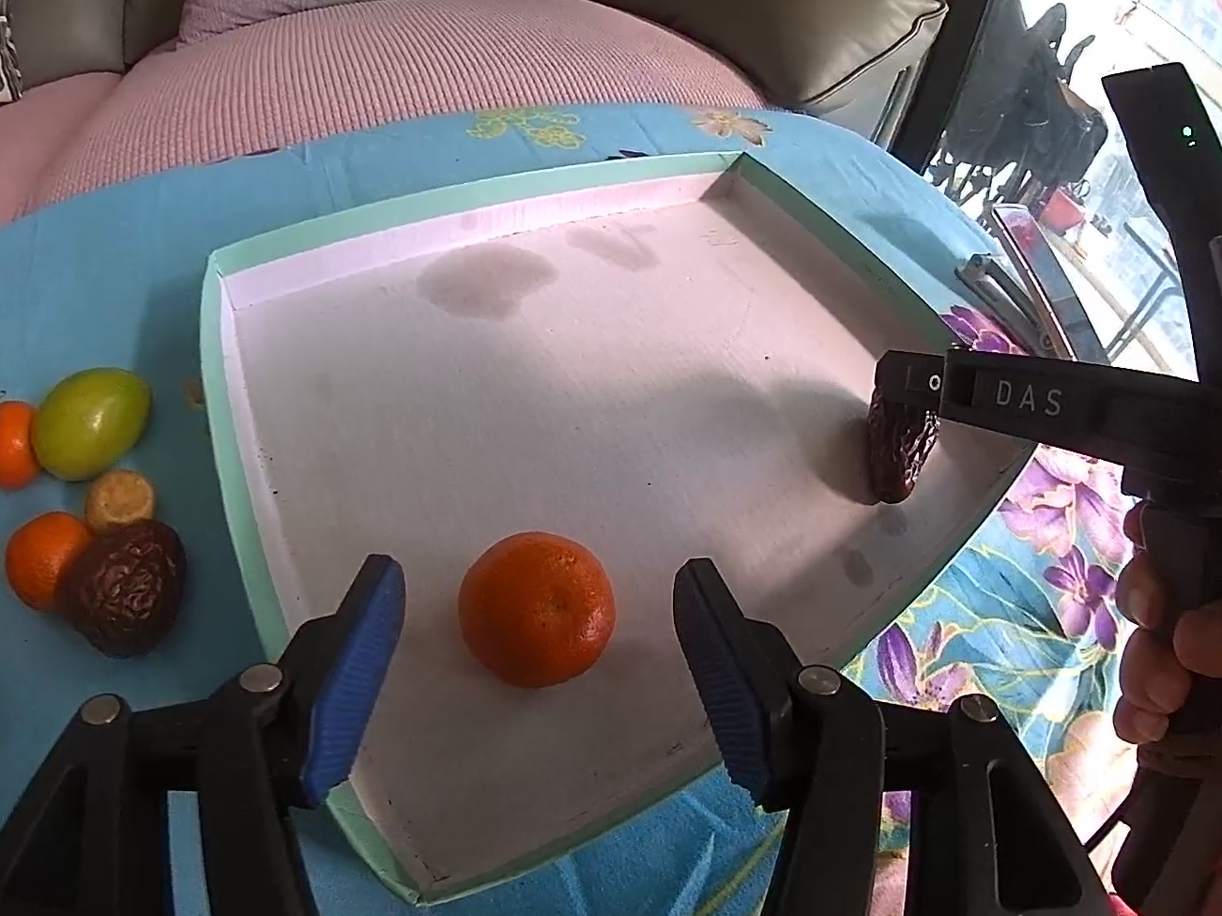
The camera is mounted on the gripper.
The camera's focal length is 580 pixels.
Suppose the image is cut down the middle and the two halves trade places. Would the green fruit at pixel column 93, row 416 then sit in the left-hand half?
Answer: no
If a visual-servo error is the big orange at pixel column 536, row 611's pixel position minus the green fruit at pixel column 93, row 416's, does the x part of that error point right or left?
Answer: right
